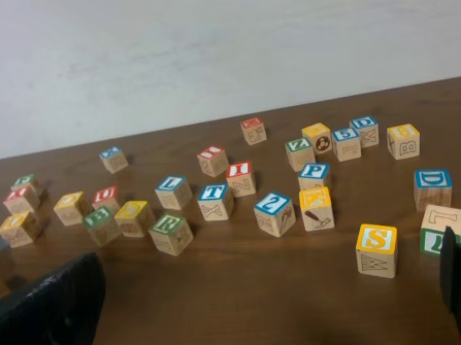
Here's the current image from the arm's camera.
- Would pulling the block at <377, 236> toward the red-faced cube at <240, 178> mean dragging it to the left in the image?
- yes
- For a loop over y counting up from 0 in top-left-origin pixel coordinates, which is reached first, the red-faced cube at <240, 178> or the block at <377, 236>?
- the red-faced cube
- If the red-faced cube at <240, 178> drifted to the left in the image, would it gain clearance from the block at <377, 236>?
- yes
